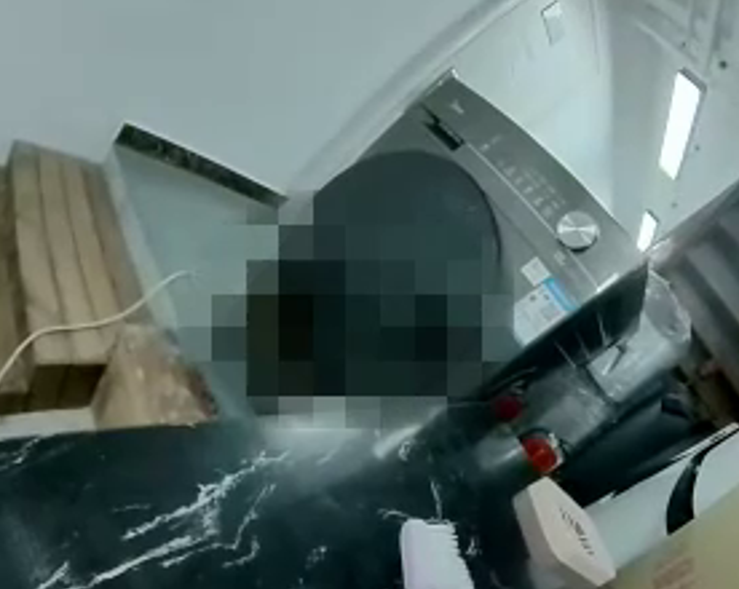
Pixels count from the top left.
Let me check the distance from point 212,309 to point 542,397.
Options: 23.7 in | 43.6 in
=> 43.6 in
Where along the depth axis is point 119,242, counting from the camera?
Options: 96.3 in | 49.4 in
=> 49.4 in
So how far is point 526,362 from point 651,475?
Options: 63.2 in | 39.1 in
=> 39.1 in
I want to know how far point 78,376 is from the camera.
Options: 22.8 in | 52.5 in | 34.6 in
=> 34.6 in
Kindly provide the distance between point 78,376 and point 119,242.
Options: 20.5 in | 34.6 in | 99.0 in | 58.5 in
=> 20.5 in
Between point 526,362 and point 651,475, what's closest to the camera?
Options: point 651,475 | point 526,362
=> point 526,362
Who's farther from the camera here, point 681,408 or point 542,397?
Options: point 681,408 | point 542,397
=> point 681,408
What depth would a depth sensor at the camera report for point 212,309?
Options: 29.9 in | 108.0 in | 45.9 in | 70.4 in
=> 45.9 in
